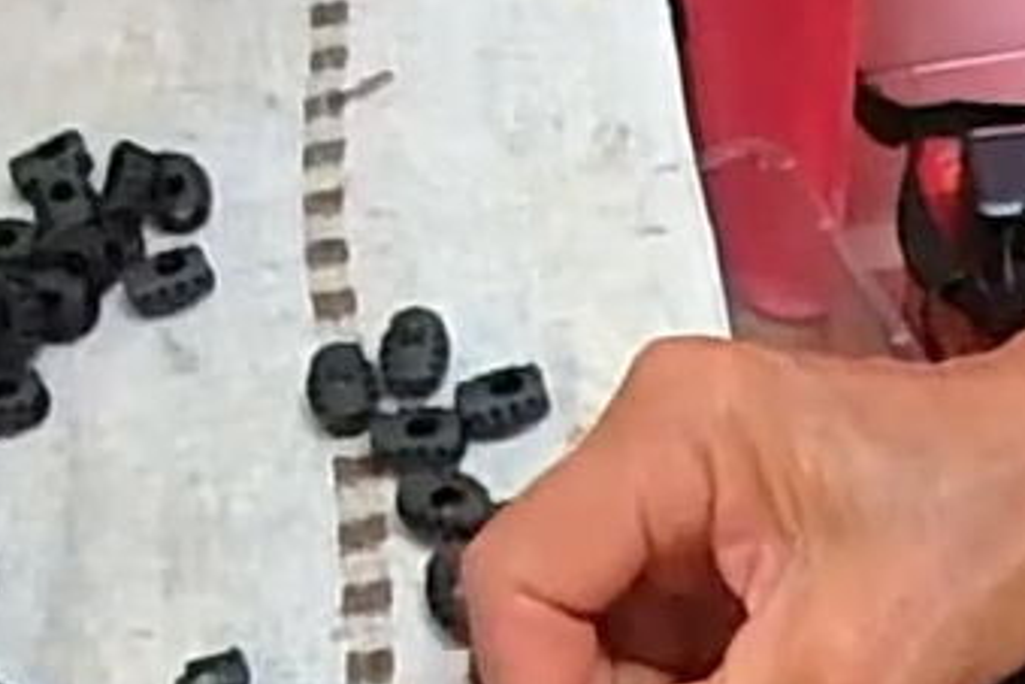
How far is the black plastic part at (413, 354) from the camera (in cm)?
44.8
